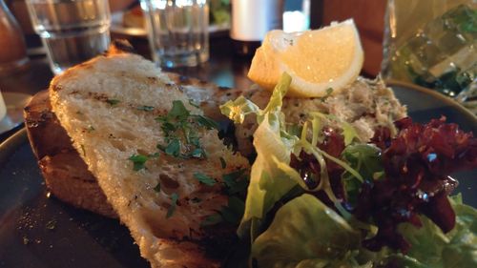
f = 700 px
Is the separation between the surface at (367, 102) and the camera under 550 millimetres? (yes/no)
Yes.
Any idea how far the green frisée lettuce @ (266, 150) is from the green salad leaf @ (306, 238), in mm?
40 millimetres.
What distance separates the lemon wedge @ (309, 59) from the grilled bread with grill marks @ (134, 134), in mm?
106 millimetres.
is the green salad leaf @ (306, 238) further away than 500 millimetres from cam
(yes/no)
No.
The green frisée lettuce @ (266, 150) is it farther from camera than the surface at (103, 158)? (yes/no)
No.
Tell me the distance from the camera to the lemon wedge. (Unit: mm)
387 millimetres.
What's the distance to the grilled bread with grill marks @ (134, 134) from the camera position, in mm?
354 millimetres.
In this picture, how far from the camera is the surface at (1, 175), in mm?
378 millimetres.
